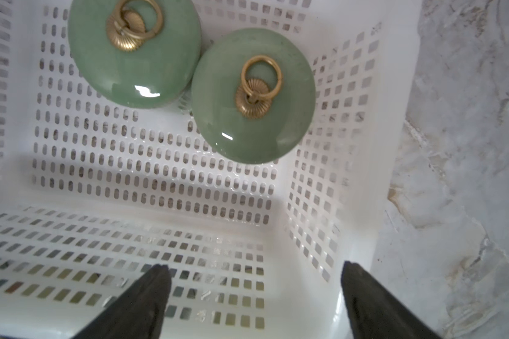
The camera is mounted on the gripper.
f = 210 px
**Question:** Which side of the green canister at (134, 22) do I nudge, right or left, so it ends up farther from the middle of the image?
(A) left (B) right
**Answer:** B

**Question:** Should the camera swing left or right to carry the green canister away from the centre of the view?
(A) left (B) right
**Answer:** B

